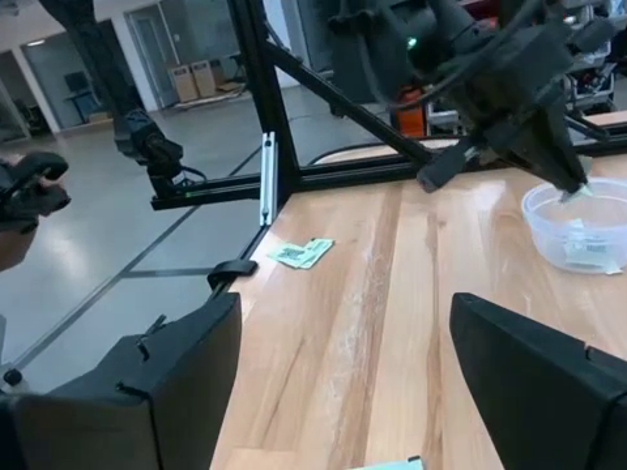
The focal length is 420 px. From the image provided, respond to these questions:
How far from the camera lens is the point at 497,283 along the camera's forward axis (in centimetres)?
38.6

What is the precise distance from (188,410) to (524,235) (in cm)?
44.4

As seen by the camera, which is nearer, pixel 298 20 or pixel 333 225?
pixel 333 225

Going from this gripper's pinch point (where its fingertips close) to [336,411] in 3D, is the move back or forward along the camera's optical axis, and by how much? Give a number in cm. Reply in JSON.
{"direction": "forward", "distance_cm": 19.2}

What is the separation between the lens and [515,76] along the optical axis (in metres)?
0.288

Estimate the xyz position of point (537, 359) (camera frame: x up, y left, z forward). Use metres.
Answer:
(-0.021, -0.038, 0.073)

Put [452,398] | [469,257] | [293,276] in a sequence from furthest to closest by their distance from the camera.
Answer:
1. [293,276]
2. [469,257]
3. [452,398]

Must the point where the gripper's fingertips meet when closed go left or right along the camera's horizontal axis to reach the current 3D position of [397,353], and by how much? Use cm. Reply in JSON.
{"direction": "right", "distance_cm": 5.9}

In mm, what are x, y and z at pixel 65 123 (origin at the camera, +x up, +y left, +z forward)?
(1249, 2774, 4658)

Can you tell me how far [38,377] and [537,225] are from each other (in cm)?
194.7

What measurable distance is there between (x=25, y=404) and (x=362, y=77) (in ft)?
0.995

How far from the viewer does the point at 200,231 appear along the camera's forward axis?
2.622 meters

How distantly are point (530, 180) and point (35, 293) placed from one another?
103.70 inches

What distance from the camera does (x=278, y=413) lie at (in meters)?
0.311

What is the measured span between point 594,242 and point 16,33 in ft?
17.872

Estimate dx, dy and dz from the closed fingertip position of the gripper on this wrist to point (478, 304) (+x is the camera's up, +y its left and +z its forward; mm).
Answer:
(3, -30, -12)

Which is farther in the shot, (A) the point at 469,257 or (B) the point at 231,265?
(B) the point at 231,265

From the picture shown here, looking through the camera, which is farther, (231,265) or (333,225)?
(333,225)

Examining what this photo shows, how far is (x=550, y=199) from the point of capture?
0.421m

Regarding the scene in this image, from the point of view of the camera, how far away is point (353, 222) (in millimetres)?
553

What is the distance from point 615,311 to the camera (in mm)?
327

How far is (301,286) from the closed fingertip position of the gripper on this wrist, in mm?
344

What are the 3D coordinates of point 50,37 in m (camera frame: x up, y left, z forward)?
(2.031, 2.705, 4.261)

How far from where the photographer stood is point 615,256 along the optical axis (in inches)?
14.00

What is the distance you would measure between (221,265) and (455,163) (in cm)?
30.5

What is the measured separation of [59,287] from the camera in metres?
2.366

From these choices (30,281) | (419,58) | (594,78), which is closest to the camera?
(419,58)
